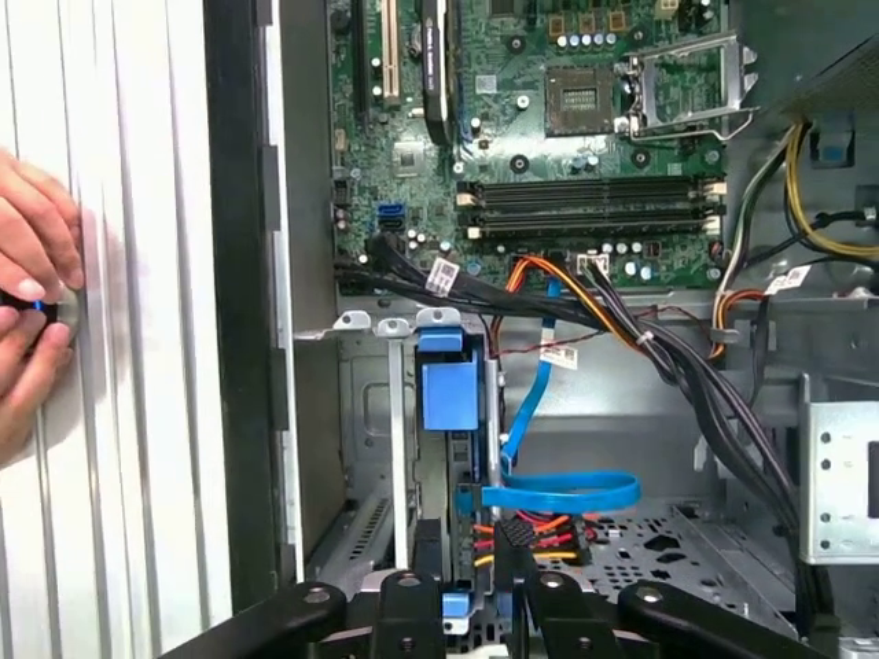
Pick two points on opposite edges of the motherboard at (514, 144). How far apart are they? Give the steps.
Real size: about 24.5 cm
Edge pixels: (331, 144), (721, 144)
Size in the image = 721 - 331 = 390 px
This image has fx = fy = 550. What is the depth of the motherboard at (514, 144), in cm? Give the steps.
Distance from the camera = focal length * real size / size in the image = 550 * 24.5 / 390 = 34.6 cm
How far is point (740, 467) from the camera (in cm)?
23.8
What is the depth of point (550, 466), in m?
0.37
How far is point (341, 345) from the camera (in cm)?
37.2
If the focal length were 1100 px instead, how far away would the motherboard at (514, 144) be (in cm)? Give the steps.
Distance from the camera = focal length * real size / size in the image = 1100 * 24.5 / 390 = 69.1 cm
